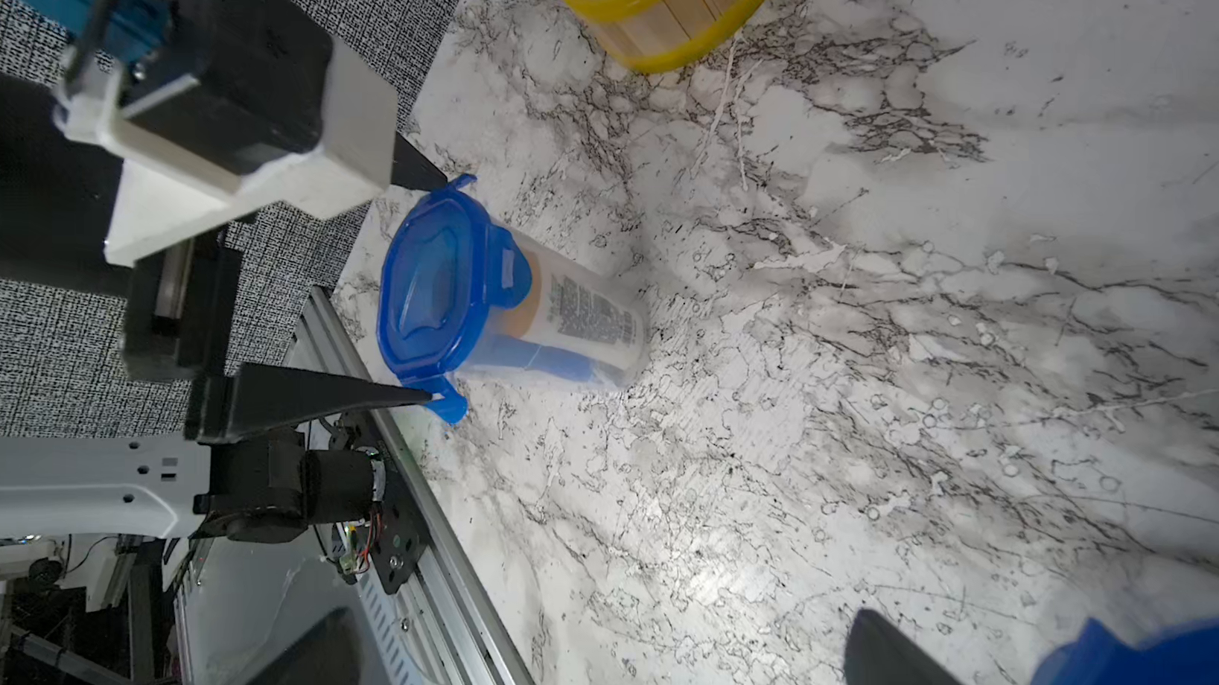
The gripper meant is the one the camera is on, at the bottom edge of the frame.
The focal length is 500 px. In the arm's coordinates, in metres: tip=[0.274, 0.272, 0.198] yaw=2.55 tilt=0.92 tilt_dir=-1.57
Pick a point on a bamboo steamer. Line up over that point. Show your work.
Bamboo steamer: at (683, 13)
Where the gripper would land: (839, 558)
Gap right in the image: about -0.048 m
Gap up in the image: about 0.296 m
Image right, in the arm's axes = (cos(yaw), sin(yaw)) = (cos(2.55), sin(2.55)) = (-0.830, 0.558)
Image up, in the arm's axes = (-sin(yaw), cos(yaw)) = (-0.558, -0.830)
Move = gap right * image right + gap up * image up = -0.048 * (-0.830, 0.558) + 0.296 * (-0.558, -0.830) = (-0.125, -0.272) m
Goal = tip + move = (0.274, 0.272) + (-0.125, -0.272) = (0.149, 0.000) m
Distance to move = sqrt((-0.125)^2 + (-0.272)^2) = 0.299 m
Lined up already (within 0.02 m)? 0.299 >= 0.02, so no
